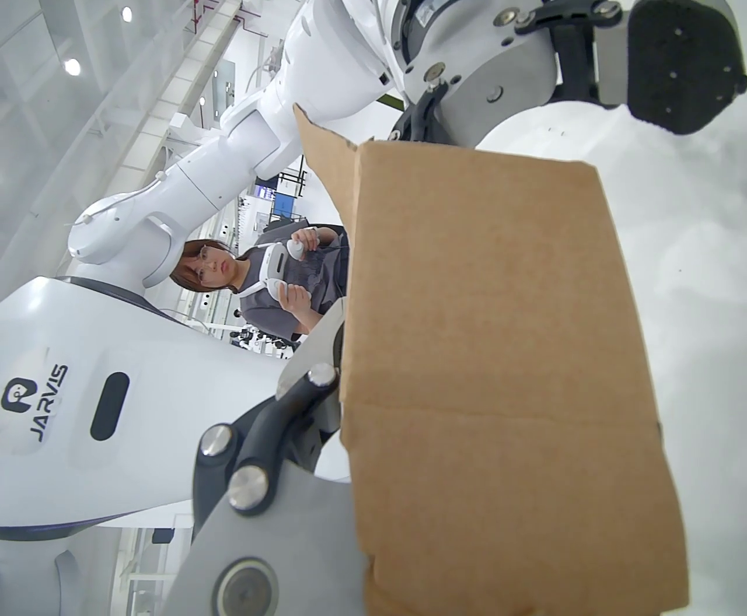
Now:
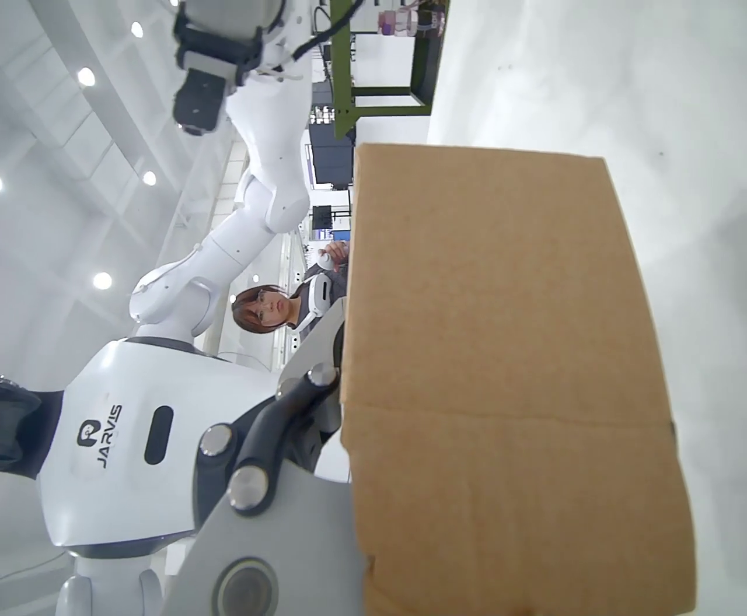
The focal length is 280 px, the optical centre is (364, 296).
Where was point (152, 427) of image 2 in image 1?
[102, 396]
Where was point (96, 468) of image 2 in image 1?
[28, 440]
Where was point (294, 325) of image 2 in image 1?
[236, 290]
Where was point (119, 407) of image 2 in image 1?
[63, 368]
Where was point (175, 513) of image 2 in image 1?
[121, 496]
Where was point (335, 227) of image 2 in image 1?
[279, 189]
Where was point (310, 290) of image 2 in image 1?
[264, 257]
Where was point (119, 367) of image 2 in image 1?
[57, 315]
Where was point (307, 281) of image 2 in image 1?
[261, 246]
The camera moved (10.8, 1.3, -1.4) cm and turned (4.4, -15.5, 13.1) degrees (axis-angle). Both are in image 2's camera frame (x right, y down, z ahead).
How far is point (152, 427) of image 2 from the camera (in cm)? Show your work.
Match in image 1: (102, 396)
Lens distortion: too large to triangulate
Depth by eye ≈ 33.7 cm
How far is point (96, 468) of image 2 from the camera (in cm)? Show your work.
Match in image 1: (28, 440)
Lens distortion: too large to triangulate
Depth by eye ≈ 29.6 cm
